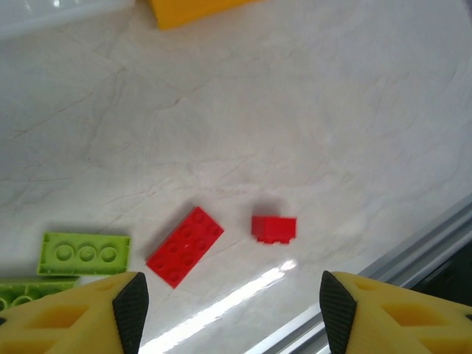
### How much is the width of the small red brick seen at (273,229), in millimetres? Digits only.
25

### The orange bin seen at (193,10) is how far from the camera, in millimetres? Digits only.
248

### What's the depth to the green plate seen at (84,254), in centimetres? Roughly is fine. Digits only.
22

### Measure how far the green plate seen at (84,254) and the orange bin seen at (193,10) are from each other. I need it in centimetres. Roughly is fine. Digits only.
22

